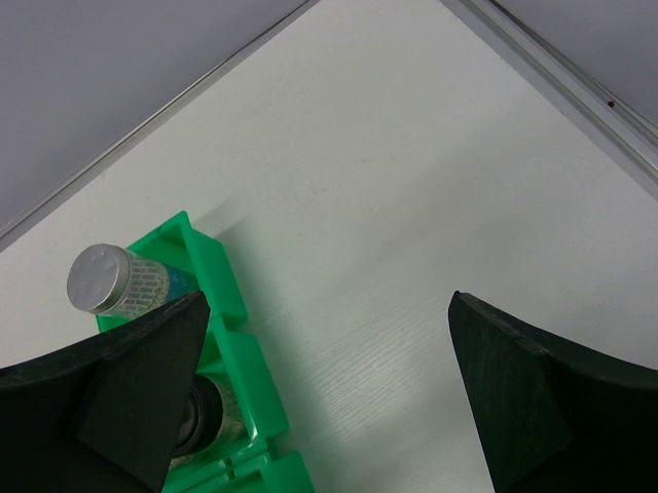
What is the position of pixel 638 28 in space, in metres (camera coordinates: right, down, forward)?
(0.274, -0.190, 0.351)

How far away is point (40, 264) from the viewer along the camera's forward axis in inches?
22.79

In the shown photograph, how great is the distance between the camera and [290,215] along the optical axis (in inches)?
18.18

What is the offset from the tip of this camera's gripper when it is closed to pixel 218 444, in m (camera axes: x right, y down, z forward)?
(-0.088, 0.144, 0.183)

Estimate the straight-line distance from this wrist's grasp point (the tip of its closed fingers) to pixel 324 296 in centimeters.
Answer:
27.4

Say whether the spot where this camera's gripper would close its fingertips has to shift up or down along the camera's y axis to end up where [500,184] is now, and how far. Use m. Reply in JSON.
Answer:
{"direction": "up", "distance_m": 0.080}

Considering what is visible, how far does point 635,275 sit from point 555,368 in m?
0.334

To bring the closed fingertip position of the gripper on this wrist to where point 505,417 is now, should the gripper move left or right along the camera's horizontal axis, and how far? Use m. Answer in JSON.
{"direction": "right", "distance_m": 0.045}

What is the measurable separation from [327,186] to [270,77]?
0.186 metres

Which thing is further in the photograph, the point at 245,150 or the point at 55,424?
the point at 245,150

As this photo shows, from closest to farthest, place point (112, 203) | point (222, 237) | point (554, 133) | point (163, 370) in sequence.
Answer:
point (163, 370)
point (554, 133)
point (222, 237)
point (112, 203)

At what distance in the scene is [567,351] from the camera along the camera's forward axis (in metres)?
0.086

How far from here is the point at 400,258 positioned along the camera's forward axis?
0.405m

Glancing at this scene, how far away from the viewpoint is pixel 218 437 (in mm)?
325

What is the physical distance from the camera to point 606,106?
1.348 ft

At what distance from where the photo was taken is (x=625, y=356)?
0.322 meters

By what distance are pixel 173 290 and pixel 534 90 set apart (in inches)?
16.09

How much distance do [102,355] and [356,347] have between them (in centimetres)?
32.9

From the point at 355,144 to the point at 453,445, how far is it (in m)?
0.318

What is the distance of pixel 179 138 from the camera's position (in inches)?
21.85

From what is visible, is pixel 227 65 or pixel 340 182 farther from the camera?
pixel 227 65

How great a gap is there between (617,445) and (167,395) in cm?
10.4

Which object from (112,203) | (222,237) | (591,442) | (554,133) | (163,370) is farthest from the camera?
(112,203)

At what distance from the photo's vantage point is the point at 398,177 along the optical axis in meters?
0.431

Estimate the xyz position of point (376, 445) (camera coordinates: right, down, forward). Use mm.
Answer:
(46, 182, 365)

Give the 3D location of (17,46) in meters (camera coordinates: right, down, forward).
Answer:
(-0.345, -0.222, 0.449)

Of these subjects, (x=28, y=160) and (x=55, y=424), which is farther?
(x=28, y=160)
